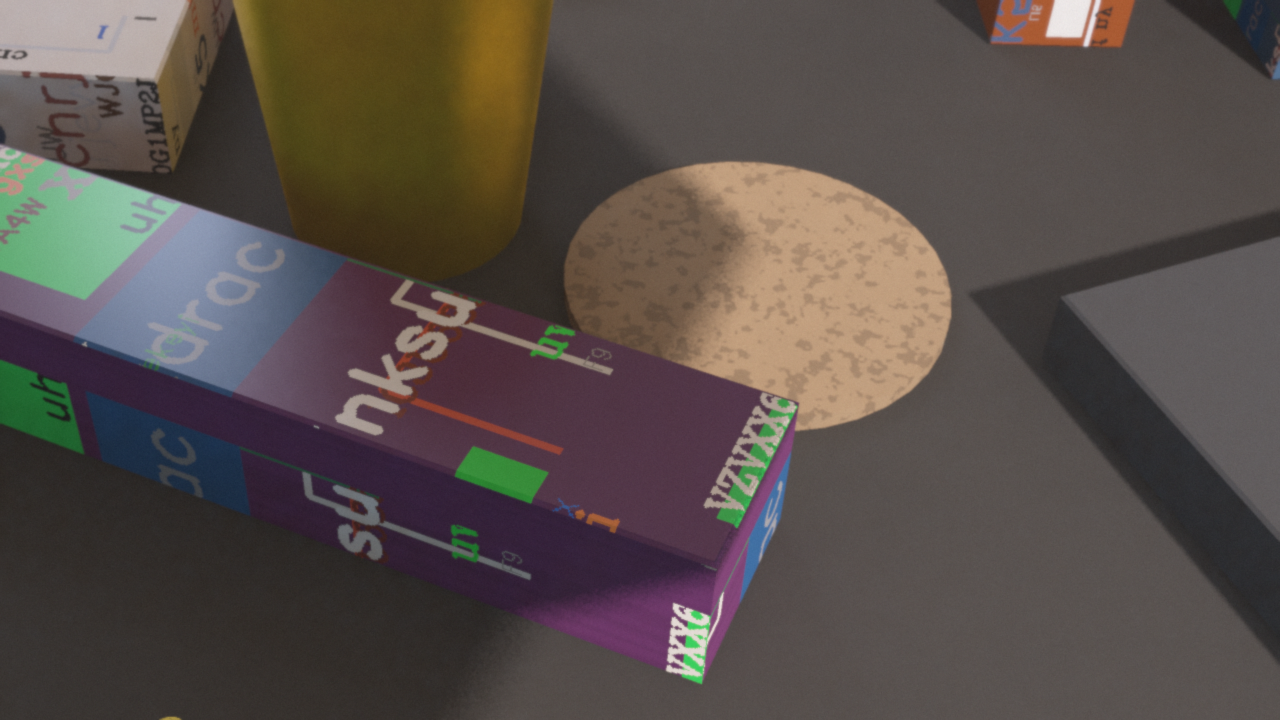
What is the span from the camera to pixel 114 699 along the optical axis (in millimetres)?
303

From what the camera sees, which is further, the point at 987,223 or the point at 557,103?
the point at 557,103

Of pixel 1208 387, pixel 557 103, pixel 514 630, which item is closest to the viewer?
pixel 514 630

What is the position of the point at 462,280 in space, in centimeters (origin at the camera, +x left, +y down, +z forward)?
(4.1, -1.8, 39.0)

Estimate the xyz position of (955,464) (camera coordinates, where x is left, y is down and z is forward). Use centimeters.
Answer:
(-6.6, 2.2, 35.6)

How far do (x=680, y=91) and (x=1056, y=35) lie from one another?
11.0 centimetres

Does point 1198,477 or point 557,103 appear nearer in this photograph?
point 1198,477

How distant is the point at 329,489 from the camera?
31.8cm

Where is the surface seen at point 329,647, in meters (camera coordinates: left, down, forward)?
(0.058, 0.053, 0.313)

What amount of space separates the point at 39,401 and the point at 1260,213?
293 millimetres

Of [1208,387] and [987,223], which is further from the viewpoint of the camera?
[987,223]

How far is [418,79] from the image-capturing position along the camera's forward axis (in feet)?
1.122

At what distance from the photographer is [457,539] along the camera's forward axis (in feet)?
1.024

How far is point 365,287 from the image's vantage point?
0.334 meters

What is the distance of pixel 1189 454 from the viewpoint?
0.338 meters

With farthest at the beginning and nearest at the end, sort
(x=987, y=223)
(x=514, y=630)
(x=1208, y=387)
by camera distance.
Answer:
(x=987, y=223)
(x=1208, y=387)
(x=514, y=630)

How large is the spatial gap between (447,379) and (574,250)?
85 millimetres

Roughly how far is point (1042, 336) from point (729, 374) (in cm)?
7.6

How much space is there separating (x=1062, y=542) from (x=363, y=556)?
0.459 feet

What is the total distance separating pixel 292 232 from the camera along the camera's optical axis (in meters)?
0.399

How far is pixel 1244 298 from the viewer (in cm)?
36.8

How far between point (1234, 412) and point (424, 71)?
0.584 ft

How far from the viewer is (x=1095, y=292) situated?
367mm
